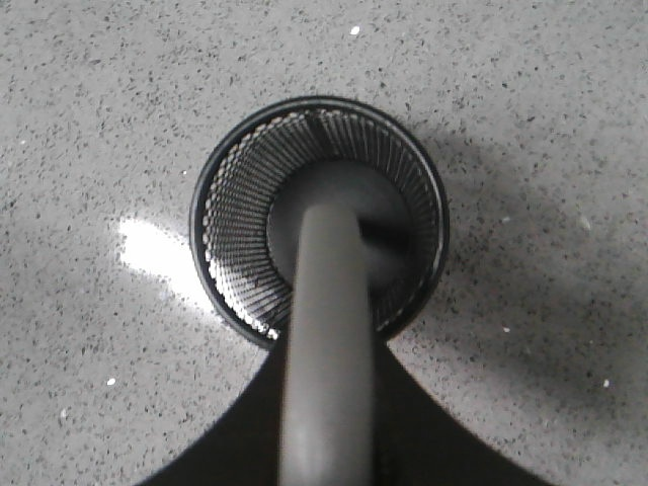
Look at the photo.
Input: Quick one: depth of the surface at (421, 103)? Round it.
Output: 27 centimetres
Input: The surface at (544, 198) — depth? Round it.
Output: 26 centimetres
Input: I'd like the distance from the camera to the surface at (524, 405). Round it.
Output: 25 centimetres
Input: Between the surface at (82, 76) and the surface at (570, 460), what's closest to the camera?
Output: the surface at (570, 460)
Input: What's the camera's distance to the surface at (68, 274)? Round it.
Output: 28 centimetres
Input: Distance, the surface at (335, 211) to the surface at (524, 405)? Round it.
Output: 19 centimetres
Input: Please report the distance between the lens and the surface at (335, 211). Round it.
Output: 12 centimetres
